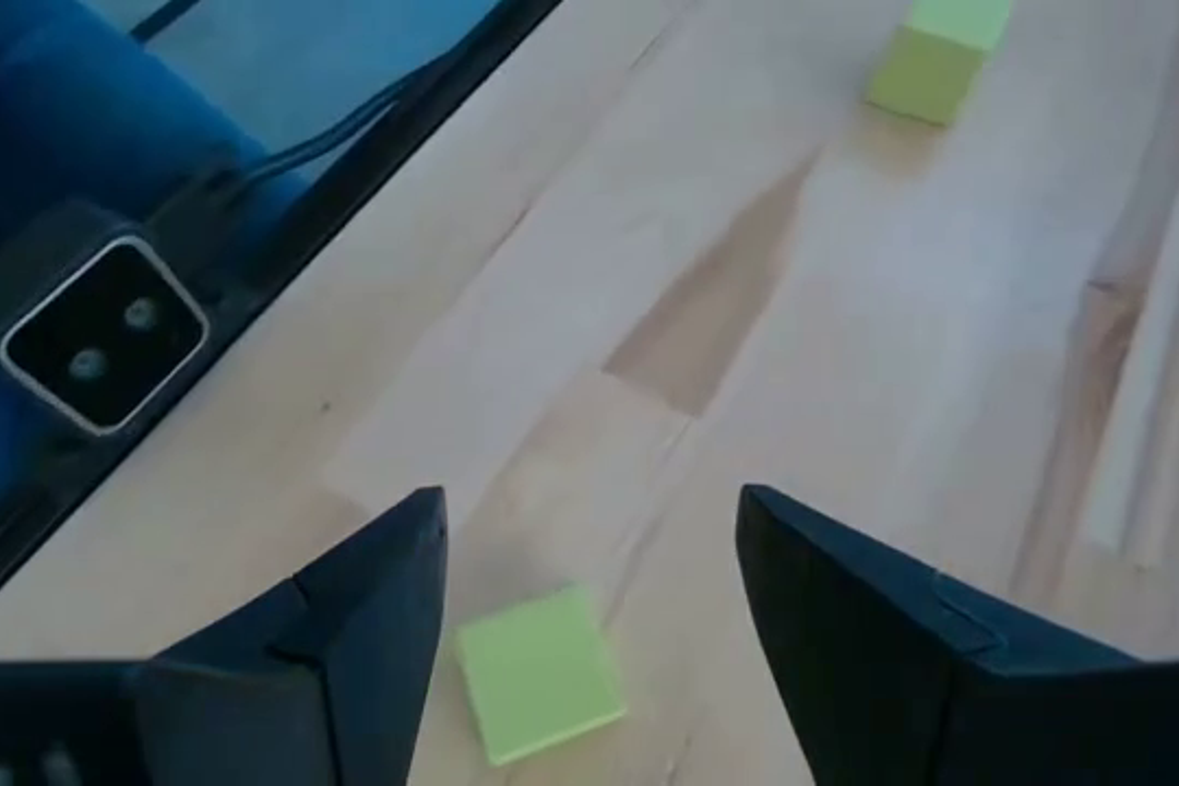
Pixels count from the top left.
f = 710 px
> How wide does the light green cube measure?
Approximately 3.5 cm
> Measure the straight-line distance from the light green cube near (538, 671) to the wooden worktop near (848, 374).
Approximately 11.8 cm
